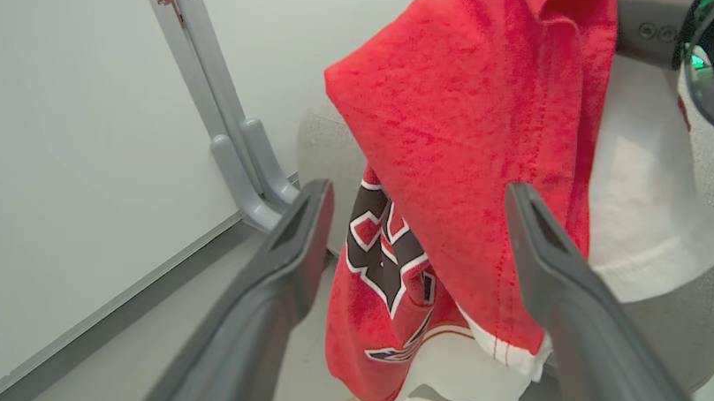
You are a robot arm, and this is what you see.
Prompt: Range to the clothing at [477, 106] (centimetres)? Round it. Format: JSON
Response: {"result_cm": 14}

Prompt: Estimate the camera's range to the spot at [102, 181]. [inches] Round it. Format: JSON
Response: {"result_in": 27}

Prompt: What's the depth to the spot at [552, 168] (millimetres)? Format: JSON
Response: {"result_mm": 134}

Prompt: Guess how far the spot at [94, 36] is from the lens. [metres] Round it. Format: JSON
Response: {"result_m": 0.61}

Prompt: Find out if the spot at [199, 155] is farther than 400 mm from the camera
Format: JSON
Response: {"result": true}

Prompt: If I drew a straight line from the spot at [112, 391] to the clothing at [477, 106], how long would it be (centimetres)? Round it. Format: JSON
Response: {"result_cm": 77}

